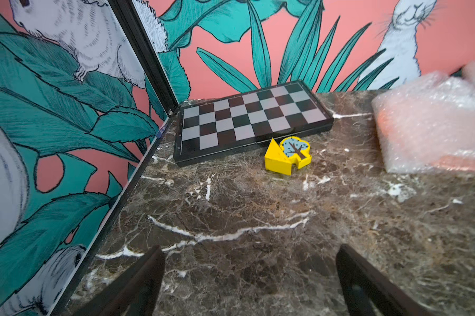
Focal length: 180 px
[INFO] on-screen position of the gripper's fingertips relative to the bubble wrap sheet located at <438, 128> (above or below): below
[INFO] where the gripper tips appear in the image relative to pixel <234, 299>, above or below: above
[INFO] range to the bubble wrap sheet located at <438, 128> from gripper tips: 319 mm
